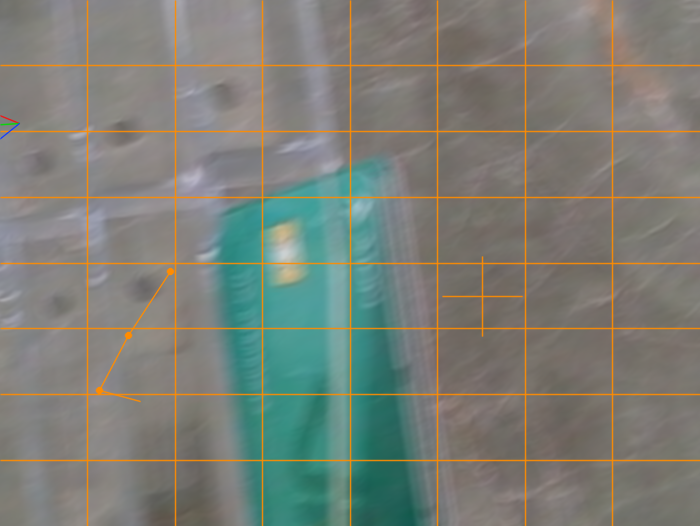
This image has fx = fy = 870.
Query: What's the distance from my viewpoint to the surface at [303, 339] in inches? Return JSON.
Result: {"result_in": 5.9}
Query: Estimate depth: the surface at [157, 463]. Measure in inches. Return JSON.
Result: {"result_in": 9.5}
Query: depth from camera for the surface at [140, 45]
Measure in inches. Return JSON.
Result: {"result_in": 9.8}
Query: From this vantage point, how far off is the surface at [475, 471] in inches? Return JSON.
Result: {"result_in": 9.9}
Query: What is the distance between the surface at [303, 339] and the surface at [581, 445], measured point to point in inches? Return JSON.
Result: {"result_in": 5.4}
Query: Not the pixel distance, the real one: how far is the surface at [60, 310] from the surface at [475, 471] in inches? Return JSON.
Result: {"result_in": 5.0}
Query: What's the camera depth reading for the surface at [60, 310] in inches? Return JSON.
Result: {"result_in": 9.5}
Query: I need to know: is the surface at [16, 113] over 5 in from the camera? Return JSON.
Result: {"result": true}
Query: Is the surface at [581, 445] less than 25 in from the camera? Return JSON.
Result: {"result": true}
